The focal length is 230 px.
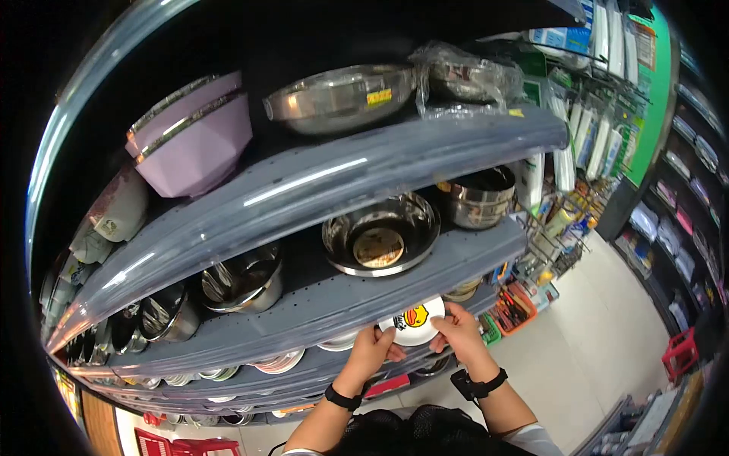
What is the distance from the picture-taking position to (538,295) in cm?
138.7

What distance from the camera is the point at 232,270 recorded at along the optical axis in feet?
1.314

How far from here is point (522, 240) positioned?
40.1cm

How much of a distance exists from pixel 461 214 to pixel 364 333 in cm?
27.6

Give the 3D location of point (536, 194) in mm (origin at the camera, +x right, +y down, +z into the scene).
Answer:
(324, -91, 411)

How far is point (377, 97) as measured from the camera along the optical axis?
0.155 meters

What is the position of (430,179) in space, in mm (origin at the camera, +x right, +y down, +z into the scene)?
(42, -52, 203)

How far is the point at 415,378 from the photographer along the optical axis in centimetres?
115.3

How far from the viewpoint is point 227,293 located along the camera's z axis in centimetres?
37.8

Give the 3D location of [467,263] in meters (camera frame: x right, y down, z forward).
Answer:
(0.142, 0.044, 0.375)

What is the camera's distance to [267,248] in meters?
0.402

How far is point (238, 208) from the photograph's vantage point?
15.9 centimetres

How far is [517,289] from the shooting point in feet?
4.440
